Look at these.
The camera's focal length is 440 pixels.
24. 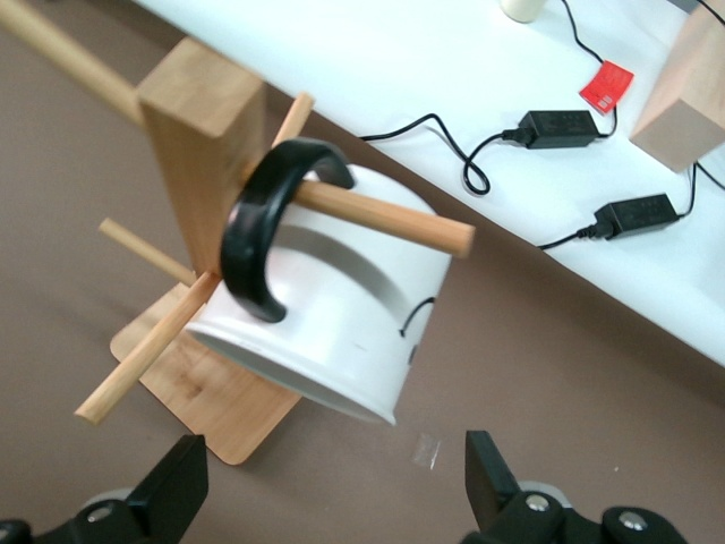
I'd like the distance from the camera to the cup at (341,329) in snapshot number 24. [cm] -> 15 cm
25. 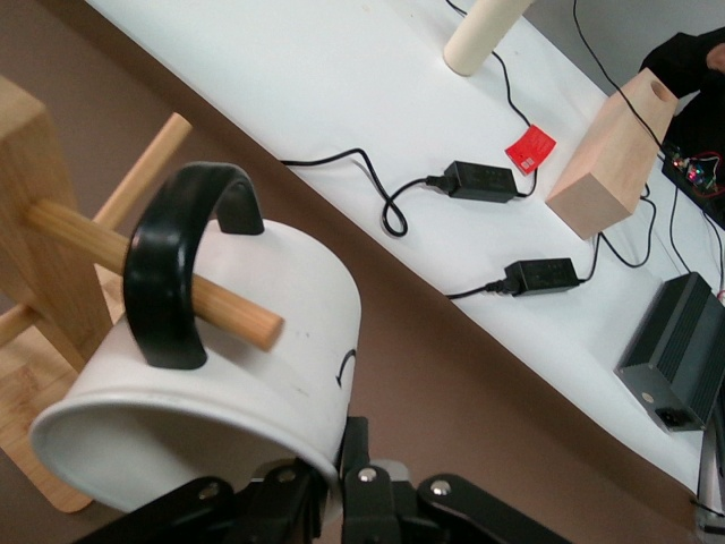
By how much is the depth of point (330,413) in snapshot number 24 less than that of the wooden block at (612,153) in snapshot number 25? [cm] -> 30 cm
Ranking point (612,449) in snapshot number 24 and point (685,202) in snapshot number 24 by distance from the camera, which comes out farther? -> Point (685,202) in snapshot number 24
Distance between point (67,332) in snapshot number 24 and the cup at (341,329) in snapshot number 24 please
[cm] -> 35 cm
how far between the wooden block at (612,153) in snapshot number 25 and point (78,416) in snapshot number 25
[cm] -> 80 cm
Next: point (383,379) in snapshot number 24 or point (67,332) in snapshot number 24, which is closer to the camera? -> Point (383,379) in snapshot number 24
